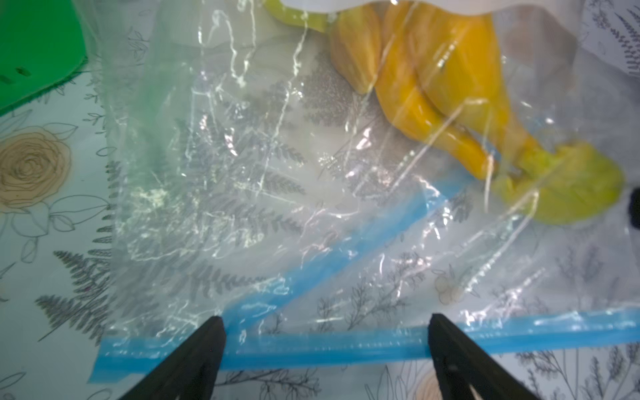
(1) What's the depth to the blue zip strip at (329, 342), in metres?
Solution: Its depth is about 0.107 m.
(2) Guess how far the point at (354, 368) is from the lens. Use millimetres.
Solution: Depth: 108 mm.
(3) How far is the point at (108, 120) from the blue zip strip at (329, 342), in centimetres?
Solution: Looks like 16.0 cm.
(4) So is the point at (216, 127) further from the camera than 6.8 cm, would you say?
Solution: yes
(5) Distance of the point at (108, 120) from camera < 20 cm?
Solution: yes
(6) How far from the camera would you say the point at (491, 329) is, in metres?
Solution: Roughly 0.120 m.
